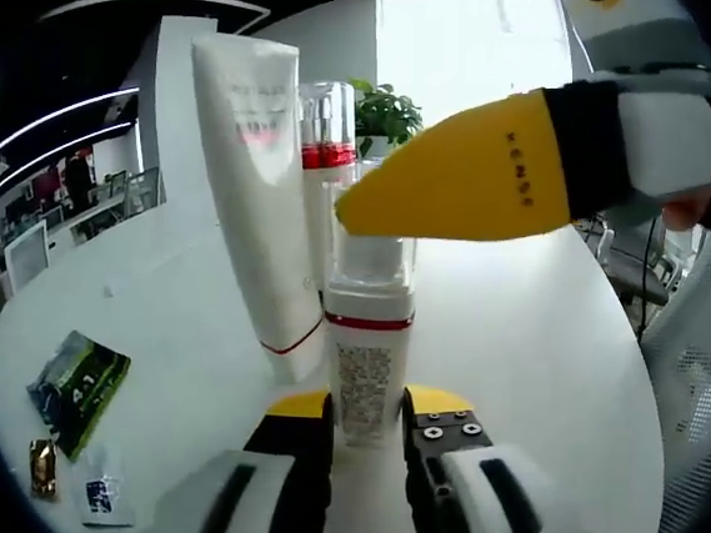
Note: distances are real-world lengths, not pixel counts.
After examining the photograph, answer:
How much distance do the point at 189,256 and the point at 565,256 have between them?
53.1 centimetres

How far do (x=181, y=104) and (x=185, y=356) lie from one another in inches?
112.99

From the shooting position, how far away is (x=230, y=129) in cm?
8.0

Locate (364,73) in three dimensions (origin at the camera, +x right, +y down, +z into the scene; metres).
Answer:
(0.060, -1.829, 2.006)

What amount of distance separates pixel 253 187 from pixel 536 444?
0.618 feet

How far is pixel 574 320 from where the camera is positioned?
17.4 centimetres

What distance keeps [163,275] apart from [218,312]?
0.150 metres

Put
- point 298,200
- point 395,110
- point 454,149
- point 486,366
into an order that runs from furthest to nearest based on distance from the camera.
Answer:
point 395,110 > point 486,366 > point 298,200 > point 454,149

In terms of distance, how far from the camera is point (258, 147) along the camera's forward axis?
0.303ft

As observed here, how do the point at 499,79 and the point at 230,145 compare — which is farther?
the point at 499,79

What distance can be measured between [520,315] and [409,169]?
20.5cm

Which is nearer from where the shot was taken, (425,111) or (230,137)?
(230,137)

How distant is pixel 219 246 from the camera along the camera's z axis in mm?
347

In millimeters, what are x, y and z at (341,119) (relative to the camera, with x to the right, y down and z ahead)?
(-9, -85, 136)

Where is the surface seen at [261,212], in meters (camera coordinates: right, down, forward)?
(-0.038, -0.022, 0.101)

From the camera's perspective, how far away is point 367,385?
0.084 meters

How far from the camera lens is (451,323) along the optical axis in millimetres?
191

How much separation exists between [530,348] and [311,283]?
161mm

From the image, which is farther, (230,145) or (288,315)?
(288,315)

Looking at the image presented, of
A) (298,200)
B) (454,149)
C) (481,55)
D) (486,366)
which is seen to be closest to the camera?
(454,149)

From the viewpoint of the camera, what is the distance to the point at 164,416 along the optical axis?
0.382 feet

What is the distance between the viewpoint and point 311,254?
0.464ft

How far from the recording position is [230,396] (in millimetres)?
138
